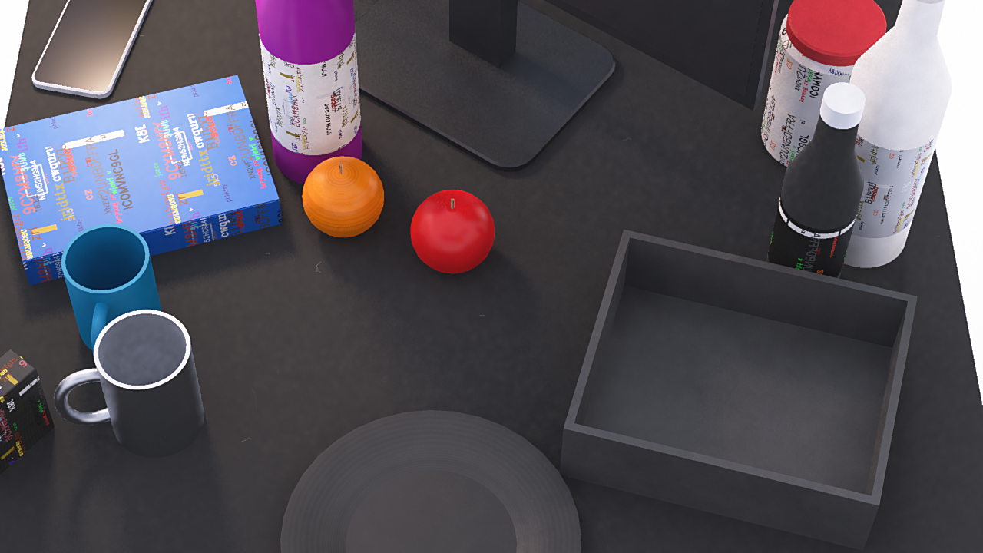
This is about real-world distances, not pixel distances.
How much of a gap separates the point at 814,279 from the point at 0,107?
137.6 cm

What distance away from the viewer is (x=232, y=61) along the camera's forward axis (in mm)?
1708

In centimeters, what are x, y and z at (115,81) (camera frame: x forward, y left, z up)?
(168.7, 33.0, 17.2)

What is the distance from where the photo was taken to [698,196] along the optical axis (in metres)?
1.62

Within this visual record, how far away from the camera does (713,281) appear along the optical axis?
1.53 metres

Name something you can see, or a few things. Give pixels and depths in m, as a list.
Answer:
- bottle (822, 190): 1.432 m

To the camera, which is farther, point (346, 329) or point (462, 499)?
point (346, 329)

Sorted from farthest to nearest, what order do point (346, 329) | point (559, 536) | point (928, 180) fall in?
point (928, 180)
point (346, 329)
point (559, 536)

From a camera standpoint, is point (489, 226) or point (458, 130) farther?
point (458, 130)

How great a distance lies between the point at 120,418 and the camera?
4.688 feet

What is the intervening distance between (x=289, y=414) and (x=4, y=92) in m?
1.20

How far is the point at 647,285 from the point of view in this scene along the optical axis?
5.103ft

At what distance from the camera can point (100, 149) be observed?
160.4 cm

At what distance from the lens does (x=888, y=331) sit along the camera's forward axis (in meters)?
1.52

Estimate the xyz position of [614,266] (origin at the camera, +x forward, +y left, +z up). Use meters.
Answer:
(1.495, -0.096, 0.007)

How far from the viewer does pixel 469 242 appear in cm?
152.9

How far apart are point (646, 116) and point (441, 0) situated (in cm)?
22.2

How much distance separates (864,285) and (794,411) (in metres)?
0.11
